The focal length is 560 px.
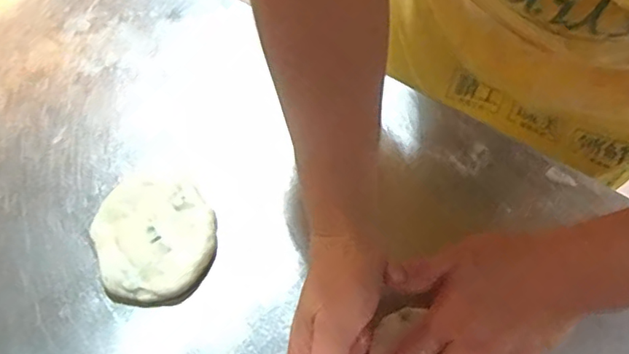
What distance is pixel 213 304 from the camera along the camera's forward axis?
388 millimetres

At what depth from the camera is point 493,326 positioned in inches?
12.97

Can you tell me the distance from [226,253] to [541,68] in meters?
0.318

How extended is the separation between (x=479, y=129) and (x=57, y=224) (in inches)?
12.78

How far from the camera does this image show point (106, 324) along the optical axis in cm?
38.3

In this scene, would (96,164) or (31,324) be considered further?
(96,164)

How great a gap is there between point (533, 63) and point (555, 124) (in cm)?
9.5

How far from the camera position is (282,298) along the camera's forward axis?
38.9cm

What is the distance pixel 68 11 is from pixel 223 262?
27.3 cm

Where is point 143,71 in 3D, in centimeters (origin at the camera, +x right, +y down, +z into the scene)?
(-14.0, -8.7, 46.7)

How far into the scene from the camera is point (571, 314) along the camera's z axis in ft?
1.043

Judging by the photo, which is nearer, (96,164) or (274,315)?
(274,315)

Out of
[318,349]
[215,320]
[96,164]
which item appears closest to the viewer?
[318,349]

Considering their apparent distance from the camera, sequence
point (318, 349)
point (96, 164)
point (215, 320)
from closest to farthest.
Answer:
point (318, 349)
point (215, 320)
point (96, 164)

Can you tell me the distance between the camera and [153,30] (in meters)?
0.485

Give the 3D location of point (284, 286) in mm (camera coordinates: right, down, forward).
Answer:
(-21, 77, 393)

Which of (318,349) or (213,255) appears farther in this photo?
(213,255)

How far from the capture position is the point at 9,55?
473 mm

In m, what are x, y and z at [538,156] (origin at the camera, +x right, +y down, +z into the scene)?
(0.170, -0.015, 0.423)

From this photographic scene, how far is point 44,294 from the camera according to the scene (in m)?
0.392

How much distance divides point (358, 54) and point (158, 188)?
175mm

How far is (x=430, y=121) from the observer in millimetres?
442

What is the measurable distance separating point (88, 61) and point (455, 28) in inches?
12.54
